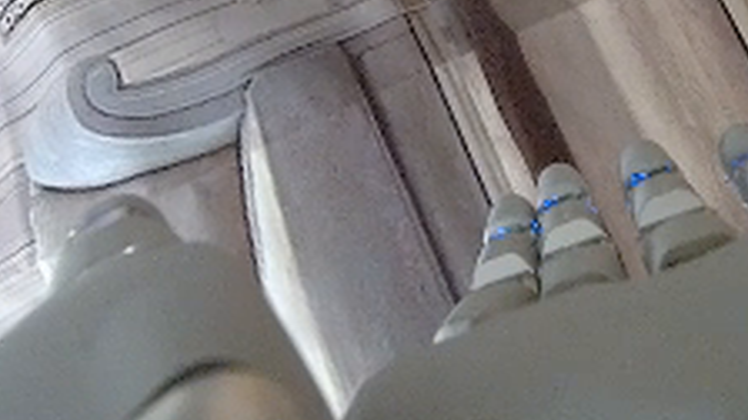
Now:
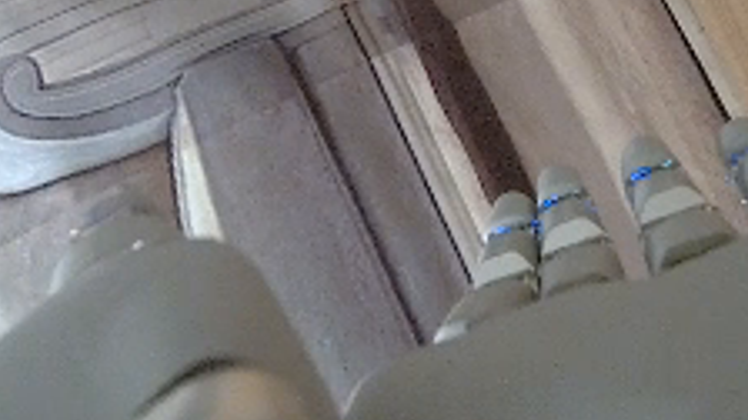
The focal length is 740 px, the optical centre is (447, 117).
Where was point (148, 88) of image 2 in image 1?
[219, 91]
